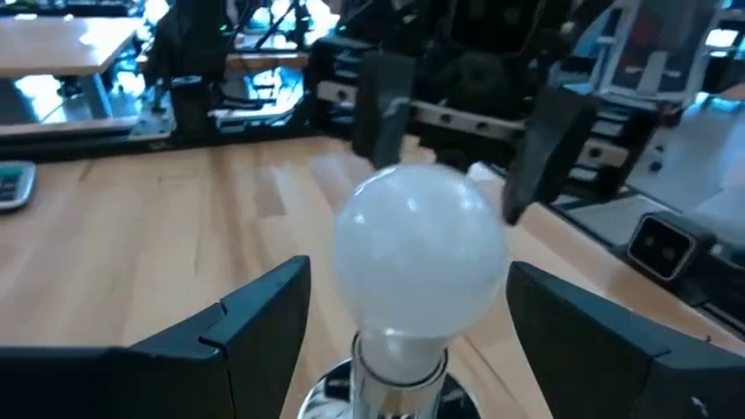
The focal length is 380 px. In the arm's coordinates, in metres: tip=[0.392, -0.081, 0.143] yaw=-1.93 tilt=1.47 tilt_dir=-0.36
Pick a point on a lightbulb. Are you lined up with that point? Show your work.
Lightbulb: at (420, 256)
Going straight down, the gripper lands at: (410, 279)
Error right in the picture ≈ 0.001 m
Error up in the picture ≈ -0.014 m (measured in the arm's xy plane; from this camera angle, the point appears above the landing spot)
Picture right, in the arm's axes = (cos(yaw), sin(yaw)) = (cos(-1.93), sin(-1.93)) = (-0.352, -0.936)
Picture up, in the arm's axes = (-sin(yaw), cos(yaw)) = (0.936, -0.352)
Move = error right * picture right + error up * picture up = 0.001 * (-0.352, -0.936) + (-0.014) * (0.936, -0.352) = (-0.013, 0.004) m
Target = tip + move = (0.392, -0.081) + (-0.013, 0.004) = (0.379, -0.077) m
Distance to move = sqrt((-0.013)^2 + 0.004^2) = 0.014 m
Lined up (within 0.02 m)? 0.014 < 0.02, so yes
